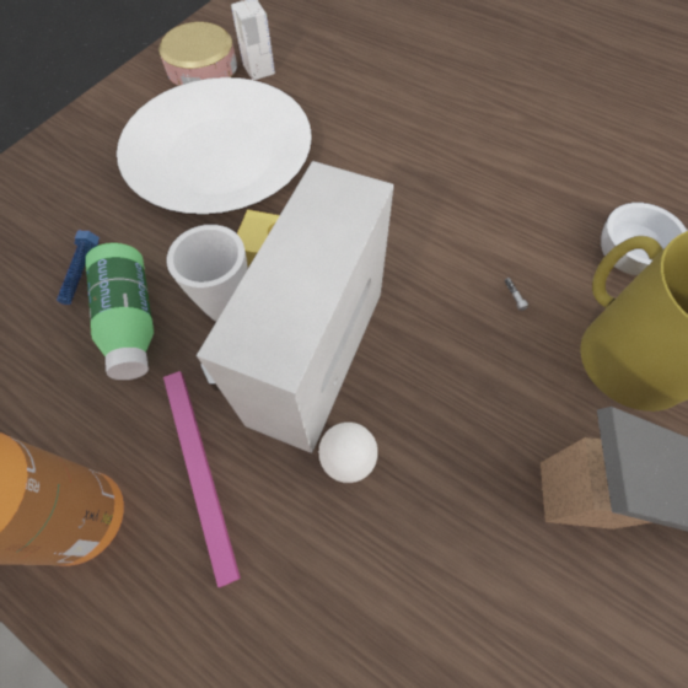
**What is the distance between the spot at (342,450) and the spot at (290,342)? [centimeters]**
10.4

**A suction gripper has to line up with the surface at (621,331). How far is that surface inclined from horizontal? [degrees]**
89

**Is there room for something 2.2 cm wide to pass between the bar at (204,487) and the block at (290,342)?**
Yes.

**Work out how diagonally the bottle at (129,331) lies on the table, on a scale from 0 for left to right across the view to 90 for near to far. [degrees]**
73

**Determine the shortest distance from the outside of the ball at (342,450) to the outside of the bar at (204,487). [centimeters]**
8.1

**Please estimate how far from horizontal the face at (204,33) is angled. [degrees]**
0

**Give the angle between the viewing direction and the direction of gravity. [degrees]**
26

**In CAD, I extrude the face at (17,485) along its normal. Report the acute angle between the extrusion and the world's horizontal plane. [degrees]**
0

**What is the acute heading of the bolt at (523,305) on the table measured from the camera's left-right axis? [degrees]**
71

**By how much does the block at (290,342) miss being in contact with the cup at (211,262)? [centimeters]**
3.7

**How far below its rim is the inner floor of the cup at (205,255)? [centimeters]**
7.1

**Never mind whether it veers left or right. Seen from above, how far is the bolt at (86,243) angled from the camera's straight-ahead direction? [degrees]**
4

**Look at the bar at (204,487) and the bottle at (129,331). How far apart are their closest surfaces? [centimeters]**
1.3

